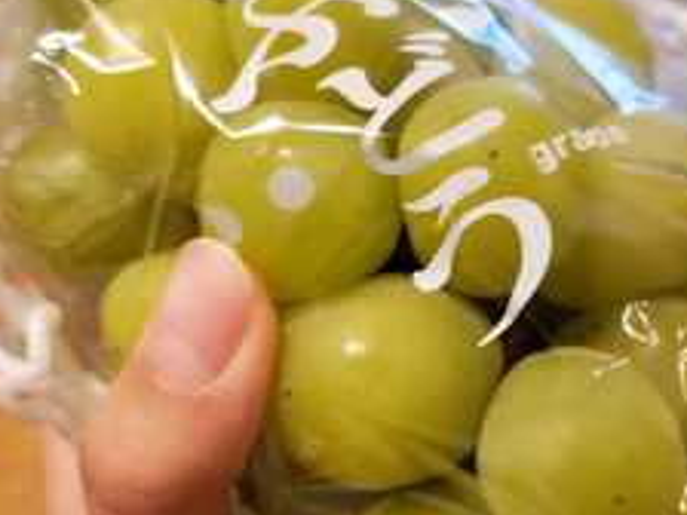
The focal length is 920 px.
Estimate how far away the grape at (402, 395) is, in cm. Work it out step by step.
Opposite edges: (276, 372), (502, 372)
Physical size ≈ 2.8 cm
Size in the image = 502 − 276 = 226 px
Distance = focal length × physical size ÷ size in the image = 920 × 2.8 ÷ 226 = 11.4 cm
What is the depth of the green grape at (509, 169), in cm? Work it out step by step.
Opposite edges: (491, 76), (491, 299)
Physical size ≈ 2.9 cm
Size in the image = 299 − 76 = 223 px
Distance = focal length × physical size ÷ size in the image = 920 × 2.9 ÷ 223 = 12.0 cm
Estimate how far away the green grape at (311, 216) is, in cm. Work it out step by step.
Opposite edges: (195, 203), (400, 204)
Physical size ≈ 2.7 cm
Size in the image = √((400 − 195)² + (204 − 203)²) = 205 px
Distance = focal length × physical size ÷ size in the image = 920 × 2.7 ÷ 205 = 12.1 cm
